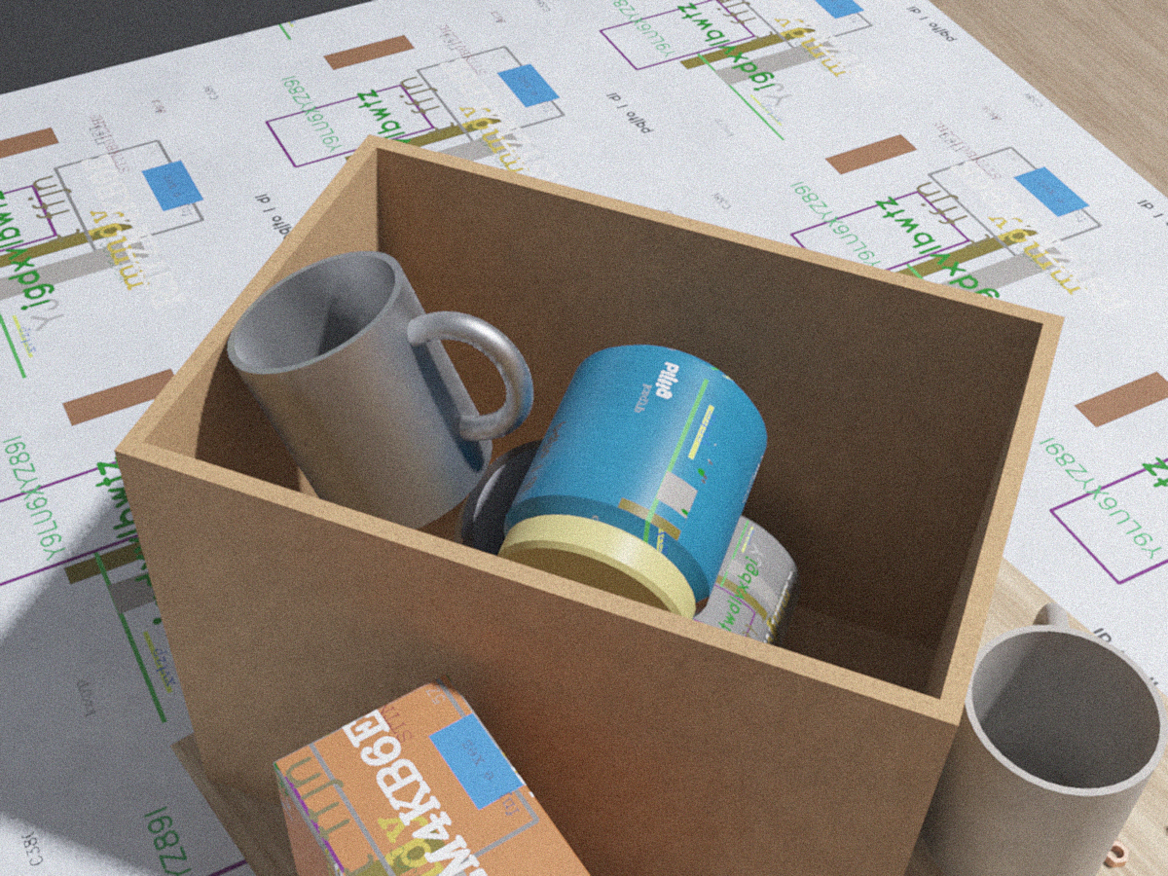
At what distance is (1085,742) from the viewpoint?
27.52 inches

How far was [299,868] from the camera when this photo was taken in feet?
1.92

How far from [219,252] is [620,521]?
48.2 cm

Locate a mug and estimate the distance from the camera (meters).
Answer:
(1054, 735), 0.711 meters

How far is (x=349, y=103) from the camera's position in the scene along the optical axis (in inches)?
42.09

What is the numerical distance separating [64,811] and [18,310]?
34.1 cm

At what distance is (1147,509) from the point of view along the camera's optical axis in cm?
84.0

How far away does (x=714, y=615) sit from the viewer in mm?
680

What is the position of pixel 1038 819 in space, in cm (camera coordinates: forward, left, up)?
(62.7, -18.0, -15.1)

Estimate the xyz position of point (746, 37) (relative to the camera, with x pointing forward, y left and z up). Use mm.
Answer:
(1136, -116, 288)

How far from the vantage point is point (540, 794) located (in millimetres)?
612

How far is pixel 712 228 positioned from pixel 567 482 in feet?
0.45

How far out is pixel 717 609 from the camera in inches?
26.87

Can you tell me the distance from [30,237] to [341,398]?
0.48m

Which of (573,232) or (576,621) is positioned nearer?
(576,621)

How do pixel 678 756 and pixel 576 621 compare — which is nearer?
pixel 576 621

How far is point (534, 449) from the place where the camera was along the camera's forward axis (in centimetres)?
66.4

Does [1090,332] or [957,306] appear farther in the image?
[1090,332]
